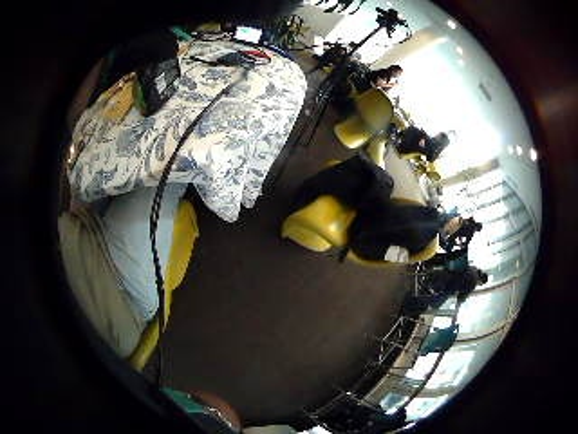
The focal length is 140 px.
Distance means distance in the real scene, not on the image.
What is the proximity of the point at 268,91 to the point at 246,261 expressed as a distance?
36.65 inches

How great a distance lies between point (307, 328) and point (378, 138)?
2095mm

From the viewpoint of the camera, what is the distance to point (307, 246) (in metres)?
0.975

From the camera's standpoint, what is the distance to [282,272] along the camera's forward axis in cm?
91.8

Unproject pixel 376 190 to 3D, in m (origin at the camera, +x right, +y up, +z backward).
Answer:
(0.370, 0.082, -0.547)

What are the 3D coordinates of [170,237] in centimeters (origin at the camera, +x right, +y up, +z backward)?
(-37.5, -8.8, -31.9)

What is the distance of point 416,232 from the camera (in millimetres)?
403

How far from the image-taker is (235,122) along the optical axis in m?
0.196

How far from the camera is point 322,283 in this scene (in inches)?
38.04

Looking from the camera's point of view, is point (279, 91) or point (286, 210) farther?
point (286, 210)

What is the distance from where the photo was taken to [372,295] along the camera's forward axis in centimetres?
104.5

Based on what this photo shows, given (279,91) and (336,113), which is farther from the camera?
(336,113)

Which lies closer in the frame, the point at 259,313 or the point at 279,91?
the point at 279,91

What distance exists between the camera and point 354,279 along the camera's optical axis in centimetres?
104.1

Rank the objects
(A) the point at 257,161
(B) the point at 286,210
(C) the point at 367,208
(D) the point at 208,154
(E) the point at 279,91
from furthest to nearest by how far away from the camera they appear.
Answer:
(B) the point at 286,210, (C) the point at 367,208, (A) the point at 257,161, (E) the point at 279,91, (D) the point at 208,154

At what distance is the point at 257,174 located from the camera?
1.522 ft

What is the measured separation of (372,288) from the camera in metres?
1.063

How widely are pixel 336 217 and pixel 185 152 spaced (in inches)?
23.75

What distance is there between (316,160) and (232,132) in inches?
45.35

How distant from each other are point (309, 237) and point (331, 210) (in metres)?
0.338

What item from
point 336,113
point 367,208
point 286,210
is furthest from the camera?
point 336,113

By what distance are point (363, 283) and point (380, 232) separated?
0.860 metres

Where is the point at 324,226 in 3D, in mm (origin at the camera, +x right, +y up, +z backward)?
(133, -78, -581)
